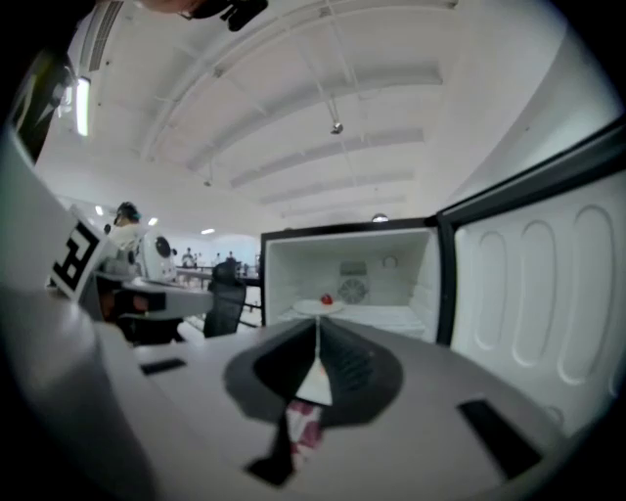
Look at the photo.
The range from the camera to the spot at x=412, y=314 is 31.5 cm.
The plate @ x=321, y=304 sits 43.4 cm from the camera.
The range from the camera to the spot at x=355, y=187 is 374.2 cm.
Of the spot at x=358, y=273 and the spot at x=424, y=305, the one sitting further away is the spot at x=358, y=273.
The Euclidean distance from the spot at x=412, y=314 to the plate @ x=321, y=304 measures 25.7 cm.
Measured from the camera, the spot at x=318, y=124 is 222.1 cm away.
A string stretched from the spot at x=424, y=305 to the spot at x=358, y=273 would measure 23.3 cm.
